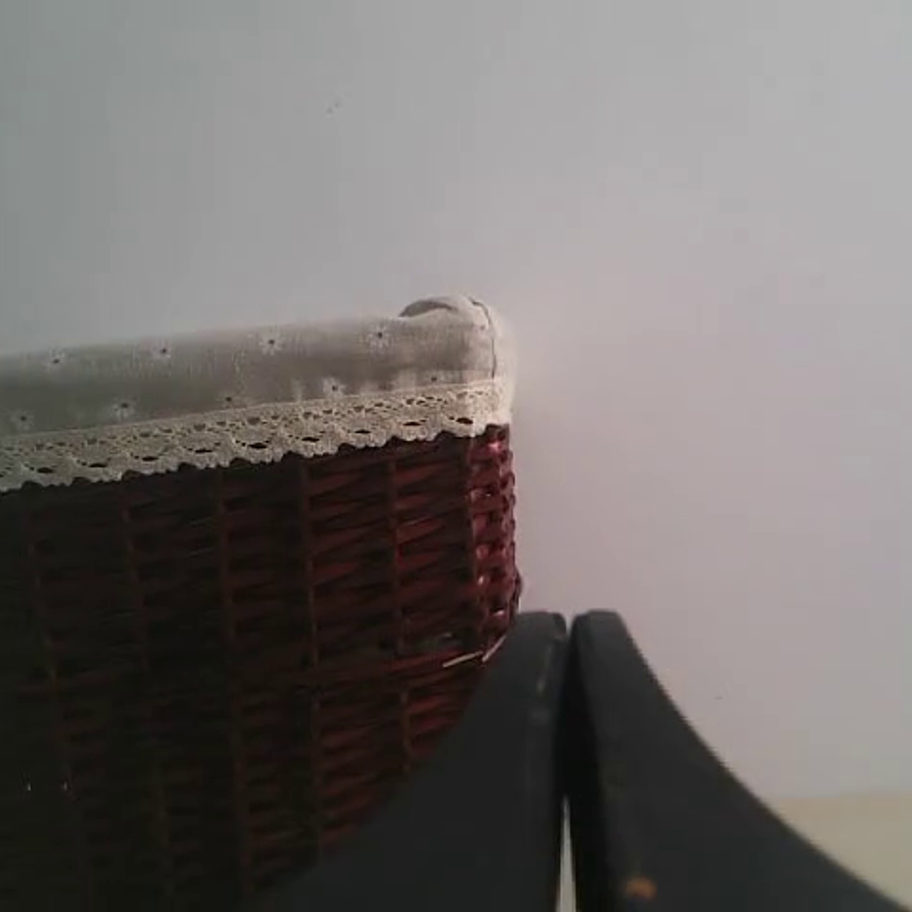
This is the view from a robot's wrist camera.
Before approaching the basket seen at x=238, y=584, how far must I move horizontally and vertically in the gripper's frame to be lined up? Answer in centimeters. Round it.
15 centimeters left; 15 centimeters down
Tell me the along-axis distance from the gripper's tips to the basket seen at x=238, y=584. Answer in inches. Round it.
11 inches
